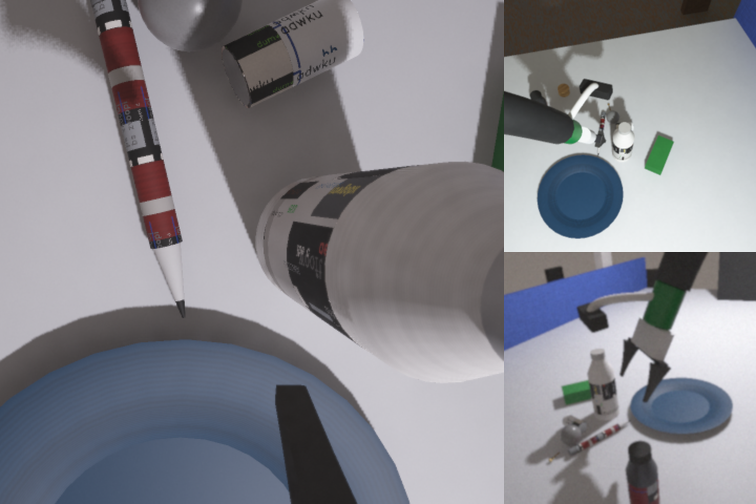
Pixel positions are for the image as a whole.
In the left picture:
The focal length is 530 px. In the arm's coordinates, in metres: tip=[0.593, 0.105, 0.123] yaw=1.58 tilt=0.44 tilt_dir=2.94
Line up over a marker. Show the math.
Marker: at (141, 140)
Where the gripper would land: (115, 310)
Error right in the picture: about 0.014 m
Error up in the picture: about 0.071 m
Picture right, in the arm's axes = (cos(yaw), sin(yaw)) = (cos(1.58), sin(1.58)) = (-0.009, 1.000)
Picture up, in the arm's axes = (-sin(yaw), cos(yaw)) = (-1.000, -0.009)
Move = error right * picture right + error up * picture up = 0.014 * (-0.009, 1.000) + 0.071 * (-1.000, -0.009) = (-0.071, 0.013) m
Goal = tip + move = (0.593, 0.105) + (-0.071, 0.013) = (0.522, 0.118) m
Length of the move = sqrt((-0.071)^2 + 0.013^2) = 0.072 m
Lined up already (within 0.02 m)? 0.072 >= 0.02, so no
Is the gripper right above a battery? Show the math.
Battery: at (292, 49)
Where the gripper would land: (115, 310)
Error right in the picture: about 0.071 m
Error up in the picture: about 0.102 m
Picture right, in the arm's axes = (cos(yaw), sin(yaw)) = (cos(1.58), sin(1.58)) = (-0.009, 1.000)
Picture up, in the arm's axes = (-sin(yaw), cos(yaw)) = (-1.000, -0.009)
Move = error right * picture right + error up * picture up = 0.071 * (-0.009, 1.000) + 0.102 * (-1.000, -0.009) = (-0.103, 0.070) m
Goal = tip + move = (0.593, 0.105) + (-0.103, 0.070) = (0.490, 0.175) m
Length of the move = sqrt((-0.103)^2 + 0.070^2) = 0.125 m
Lined up (within 0.02 m)? 0.125 >= 0.02, so no
